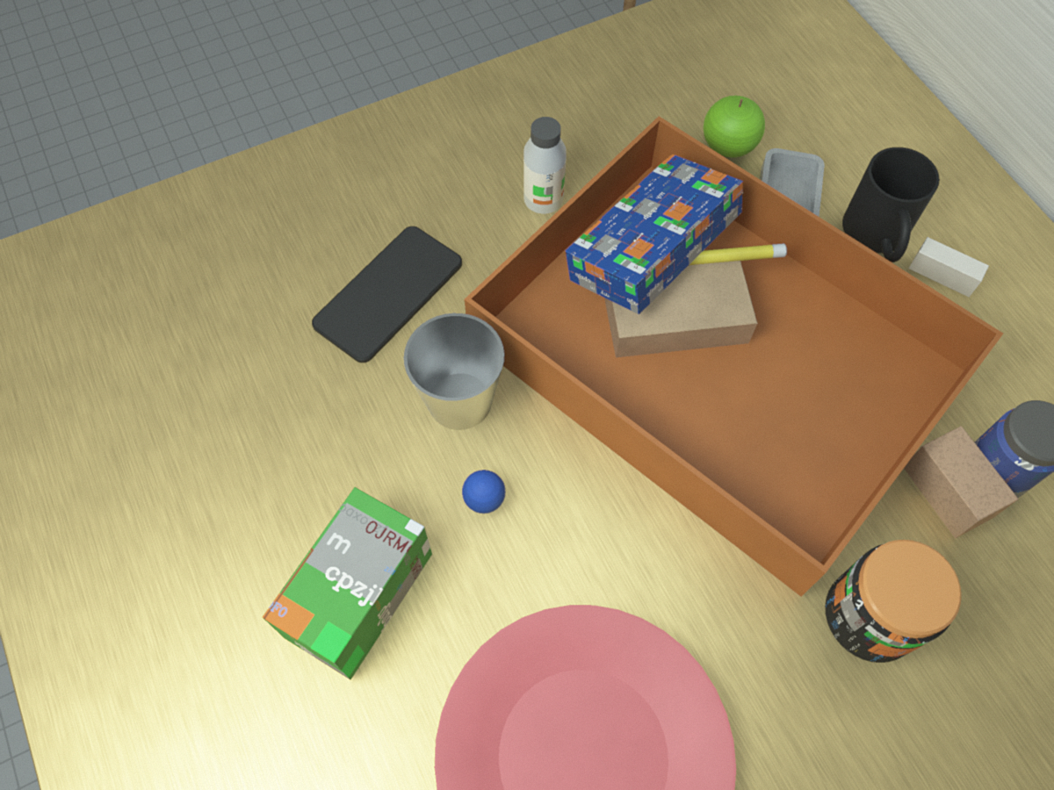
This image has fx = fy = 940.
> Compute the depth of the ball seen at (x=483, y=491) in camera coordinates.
83.7 cm
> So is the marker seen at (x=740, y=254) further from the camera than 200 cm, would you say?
no
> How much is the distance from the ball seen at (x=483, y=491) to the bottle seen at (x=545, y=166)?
34.3 cm
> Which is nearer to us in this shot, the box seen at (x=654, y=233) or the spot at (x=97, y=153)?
the box seen at (x=654, y=233)
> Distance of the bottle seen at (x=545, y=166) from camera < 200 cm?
yes
